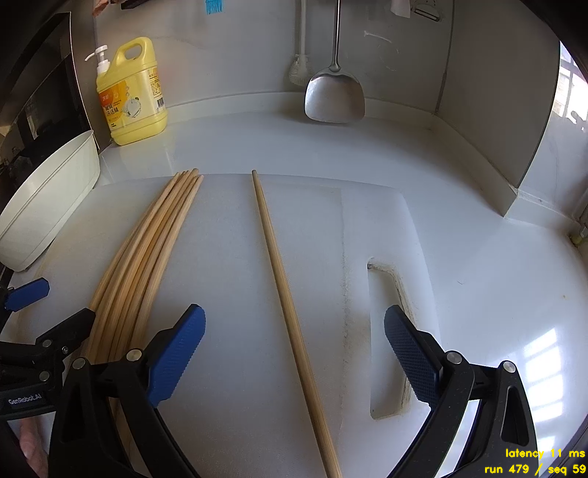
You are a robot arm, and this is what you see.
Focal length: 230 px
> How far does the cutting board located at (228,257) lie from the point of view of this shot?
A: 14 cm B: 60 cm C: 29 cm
A
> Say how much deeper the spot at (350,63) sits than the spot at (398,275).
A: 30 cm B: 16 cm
B
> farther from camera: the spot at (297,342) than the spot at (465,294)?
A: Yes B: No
B
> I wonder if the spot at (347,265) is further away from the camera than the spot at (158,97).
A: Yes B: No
B
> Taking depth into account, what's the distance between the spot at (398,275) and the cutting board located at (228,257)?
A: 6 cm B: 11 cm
B
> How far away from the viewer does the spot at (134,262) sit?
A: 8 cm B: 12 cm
B
